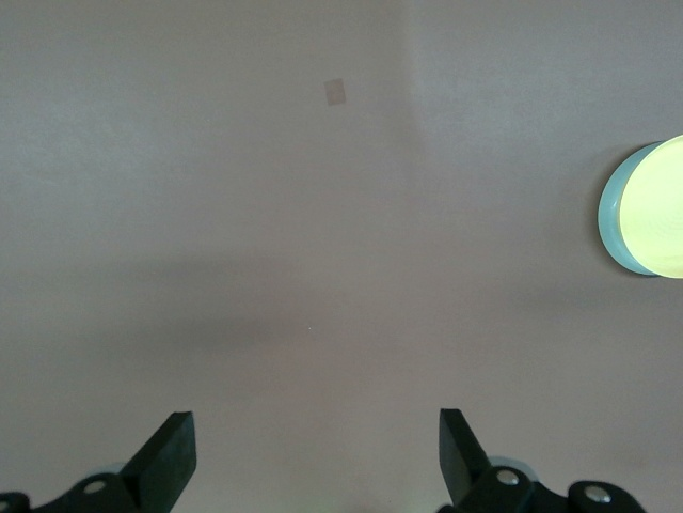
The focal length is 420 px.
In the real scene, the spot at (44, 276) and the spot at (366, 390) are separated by 48.2 centimeters, point to point.
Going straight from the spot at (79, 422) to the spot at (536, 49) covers 82.2 centimeters.
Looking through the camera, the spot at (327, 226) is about 55.8 centimeters away.
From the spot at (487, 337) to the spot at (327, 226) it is 27.8 centimeters.
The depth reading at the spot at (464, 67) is 51.9 centimeters.
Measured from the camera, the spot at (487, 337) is 59.2 centimeters away.
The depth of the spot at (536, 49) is 51.5 centimeters.
